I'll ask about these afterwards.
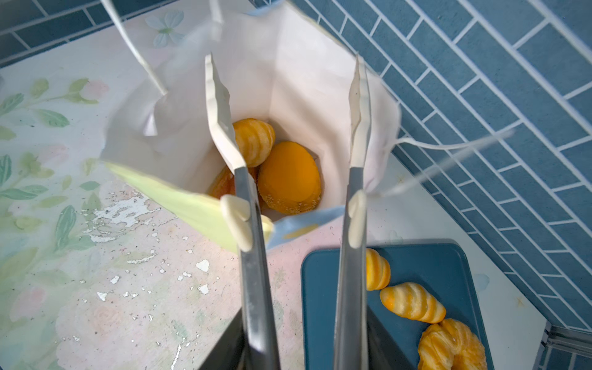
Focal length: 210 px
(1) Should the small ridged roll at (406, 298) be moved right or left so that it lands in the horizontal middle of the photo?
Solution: left
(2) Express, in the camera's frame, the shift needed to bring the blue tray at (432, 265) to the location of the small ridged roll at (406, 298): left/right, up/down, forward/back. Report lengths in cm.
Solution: left by 9.6; down by 3.2; back by 7.5
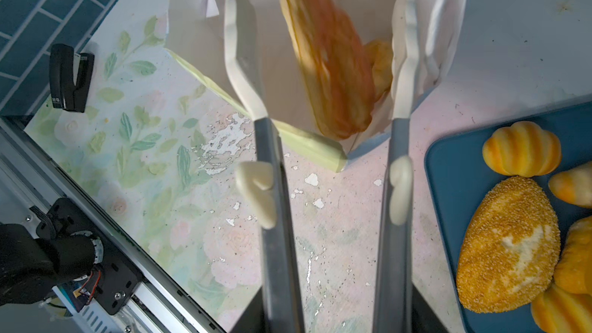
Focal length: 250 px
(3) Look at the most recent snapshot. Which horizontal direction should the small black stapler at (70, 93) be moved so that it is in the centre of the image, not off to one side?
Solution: right
